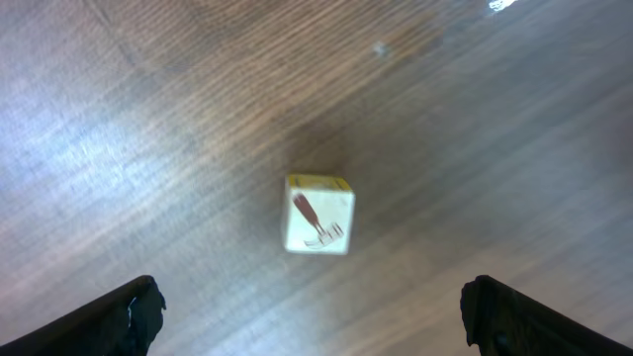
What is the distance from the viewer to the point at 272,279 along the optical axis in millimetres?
183

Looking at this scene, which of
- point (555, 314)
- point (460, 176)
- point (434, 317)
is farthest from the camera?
point (434, 317)

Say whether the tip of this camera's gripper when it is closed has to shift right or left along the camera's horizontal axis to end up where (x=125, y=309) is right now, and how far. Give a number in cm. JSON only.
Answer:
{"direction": "left", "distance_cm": 4.6}

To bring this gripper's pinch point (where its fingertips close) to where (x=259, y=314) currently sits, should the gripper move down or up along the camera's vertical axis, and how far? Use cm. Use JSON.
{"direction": "down", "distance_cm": 4.6}

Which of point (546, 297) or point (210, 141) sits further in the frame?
point (546, 297)

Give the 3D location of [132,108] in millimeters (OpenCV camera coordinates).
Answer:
(-88, -34, 152)

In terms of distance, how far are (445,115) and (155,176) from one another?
154 millimetres

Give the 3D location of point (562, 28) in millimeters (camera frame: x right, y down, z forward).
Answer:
(130, -80, 168)

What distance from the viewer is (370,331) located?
0.201 metres

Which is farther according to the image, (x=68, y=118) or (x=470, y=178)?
(x=470, y=178)

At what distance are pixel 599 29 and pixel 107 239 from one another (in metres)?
0.285

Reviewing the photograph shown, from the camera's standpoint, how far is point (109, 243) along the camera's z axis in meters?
0.167

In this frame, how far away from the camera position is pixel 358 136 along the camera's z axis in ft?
0.555

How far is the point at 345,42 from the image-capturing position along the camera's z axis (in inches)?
6.18

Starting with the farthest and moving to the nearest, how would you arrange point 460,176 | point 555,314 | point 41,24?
point 460,176
point 41,24
point 555,314

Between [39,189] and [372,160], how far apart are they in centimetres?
16.8

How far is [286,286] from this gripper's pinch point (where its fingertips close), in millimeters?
96

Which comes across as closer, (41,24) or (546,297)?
(41,24)

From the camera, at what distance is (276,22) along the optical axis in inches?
5.94

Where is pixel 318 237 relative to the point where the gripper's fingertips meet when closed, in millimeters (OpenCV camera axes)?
(2, -7, 53)

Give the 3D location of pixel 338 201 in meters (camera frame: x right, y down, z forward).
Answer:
(0.010, 0.010, 0.145)

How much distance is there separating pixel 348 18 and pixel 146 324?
0.490 feet

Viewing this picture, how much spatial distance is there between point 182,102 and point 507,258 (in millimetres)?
209

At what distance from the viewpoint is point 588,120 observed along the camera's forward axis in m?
0.184

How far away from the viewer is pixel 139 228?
0.547ft

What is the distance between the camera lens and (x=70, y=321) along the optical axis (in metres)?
0.065

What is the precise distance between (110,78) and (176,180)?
56 mm
